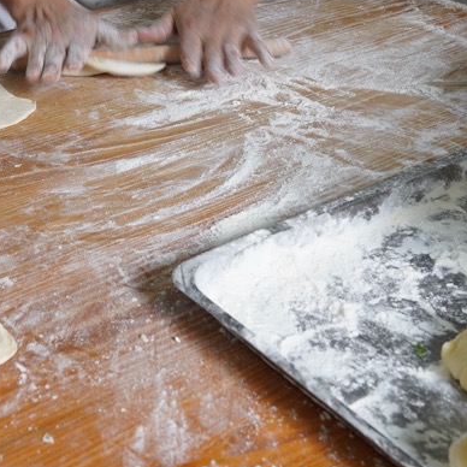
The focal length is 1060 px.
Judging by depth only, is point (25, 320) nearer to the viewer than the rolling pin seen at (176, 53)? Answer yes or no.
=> Yes
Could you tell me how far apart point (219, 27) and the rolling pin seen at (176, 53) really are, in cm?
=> Roughly 6.3 cm.
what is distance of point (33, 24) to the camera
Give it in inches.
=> Depth: 51.5 in.
